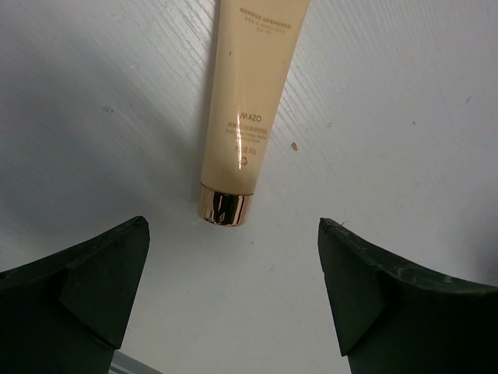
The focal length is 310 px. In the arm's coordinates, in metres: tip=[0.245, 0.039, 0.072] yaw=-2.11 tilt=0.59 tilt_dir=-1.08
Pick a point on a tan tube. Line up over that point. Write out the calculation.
Tan tube: at (247, 101)
Going straight down, the gripper lands at: (216, 199)
Gap right in the picture: about 0.021 m
Gap up in the picture: about 0.052 m
Picture right, in the arm's axes = (cos(yaw), sin(yaw)) = (cos(-2.11), sin(-2.11)) = (-0.513, -0.858)
Picture up, in the arm's axes = (-sin(yaw), cos(yaw)) = (0.858, -0.513)
Move = gap right * picture right + gap up * picture up = 0.021 * (-0.513, -0.858) + 0.052 * (0.858, -0.513) = (0.034, -0.045) m
Target = tip + move = (0.245, 0.039) + (0.034, -0.045) = (0.279, -0.006) m
Distance to move = sqrt(0.034^2 + (-0.045)^2) = 0.056 m
Already lined up (within 0.02 m)? 0.056 >= 0.02, so no
